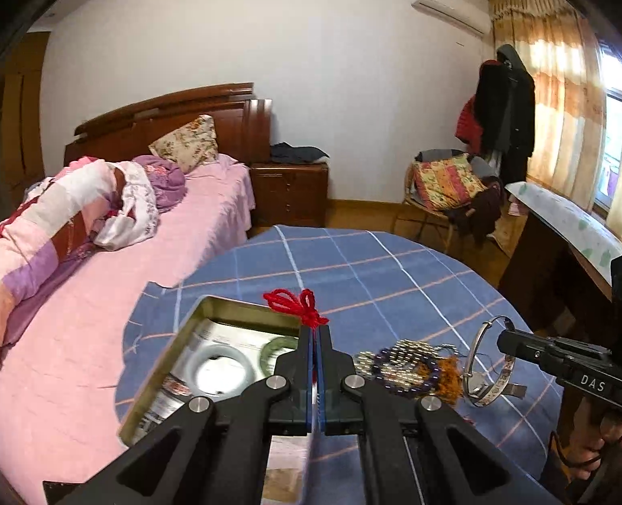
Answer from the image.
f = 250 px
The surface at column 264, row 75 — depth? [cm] 152.7 centimetres
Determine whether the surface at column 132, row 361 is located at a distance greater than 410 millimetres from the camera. no
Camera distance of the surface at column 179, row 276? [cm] 59.4 centimetres
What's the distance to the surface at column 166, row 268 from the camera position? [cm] 61.5 centimetres
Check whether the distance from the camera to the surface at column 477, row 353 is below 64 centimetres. yes
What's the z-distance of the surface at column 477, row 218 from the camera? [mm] 1105 millimetres
